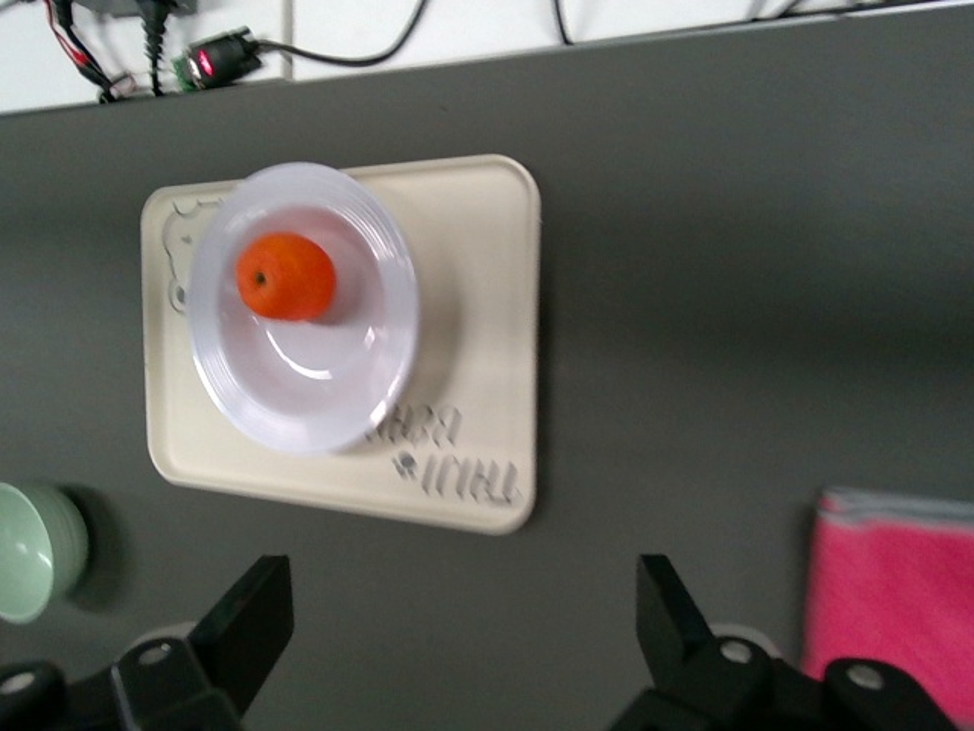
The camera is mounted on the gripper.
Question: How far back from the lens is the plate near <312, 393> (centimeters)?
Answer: 47.6 centimeters

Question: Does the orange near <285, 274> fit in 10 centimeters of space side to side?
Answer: yes

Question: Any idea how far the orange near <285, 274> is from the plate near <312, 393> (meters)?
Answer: 0.107 meters

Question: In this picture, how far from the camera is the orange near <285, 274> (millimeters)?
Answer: 413 millimeters

